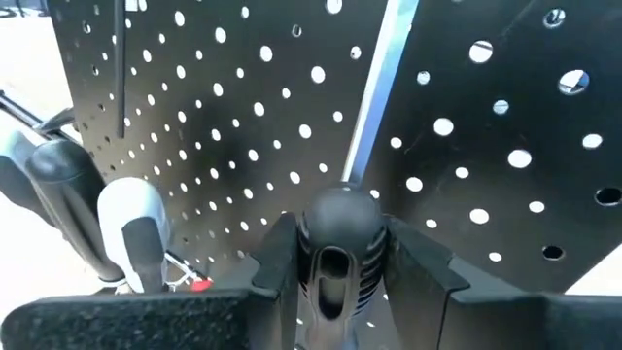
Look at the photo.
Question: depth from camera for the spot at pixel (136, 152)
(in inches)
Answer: 8.5

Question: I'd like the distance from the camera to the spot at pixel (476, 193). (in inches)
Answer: 4.3

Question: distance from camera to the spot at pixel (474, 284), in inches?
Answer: 2.4

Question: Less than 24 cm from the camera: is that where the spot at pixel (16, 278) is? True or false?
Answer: False.

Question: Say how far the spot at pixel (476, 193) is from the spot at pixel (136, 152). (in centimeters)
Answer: 21.2

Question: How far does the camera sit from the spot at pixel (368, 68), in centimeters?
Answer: 11.1

